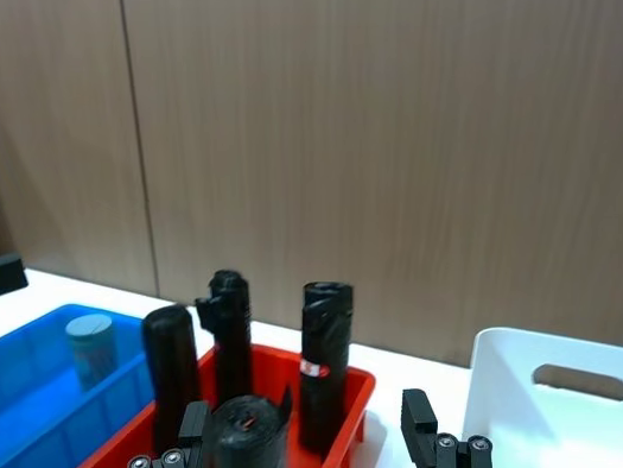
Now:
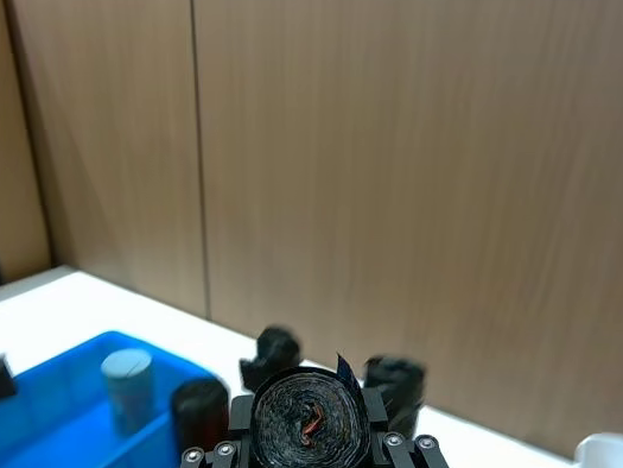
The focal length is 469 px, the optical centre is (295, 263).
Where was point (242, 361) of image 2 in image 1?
[198, 300]
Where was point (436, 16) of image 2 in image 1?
[338, 2]
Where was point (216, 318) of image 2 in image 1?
[165, 296]
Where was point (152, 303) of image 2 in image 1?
[101, 287]
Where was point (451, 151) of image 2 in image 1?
[361, 116]
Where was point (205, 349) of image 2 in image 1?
hidden
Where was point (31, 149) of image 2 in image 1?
out of view
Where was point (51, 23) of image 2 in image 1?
out of view
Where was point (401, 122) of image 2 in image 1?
[318, 95]
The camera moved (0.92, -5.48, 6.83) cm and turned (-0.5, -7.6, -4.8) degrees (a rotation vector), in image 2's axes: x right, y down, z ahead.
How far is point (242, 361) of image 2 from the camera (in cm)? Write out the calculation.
In image 1: (198, 300)
Lens distortion: small
With the camera's turn undone = (198, 300) rotated by (0.5, 7.6, 4.8) degrees = (259, 290)
Disparity in y = 290 - 361 = -71 px
Pixels from centre = 290 - 263 = 27 px
Depth = (focal length * move down - pixels from centre * move ahead) / disparity = (469 * (-5.48) - 27 * 6.83) / (-71) = (-2570.12 - 184.41) / (-71) = -2754.53 / (-71) = 38.8 cm
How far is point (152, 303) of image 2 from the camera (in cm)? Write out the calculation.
In image 1: (101, 287)
Lens distortion: small
With the camera's turn undone = (101, 287) rotated by (0.5, 7.6, 4.8) degrees = (169, 269)
Disparity in y = 269 - 303 = -34 px
Pixels from centre = 269 - 263 = 6 px
Depth = (focal length * move down - pixels from centre * move ahead) / disparity = (469 * (-5.48) - 6 * 6.83) / (-34) = (-2570.12 - 40.98) / (-34) = -2611.1 / (-34) = 76.8 cm
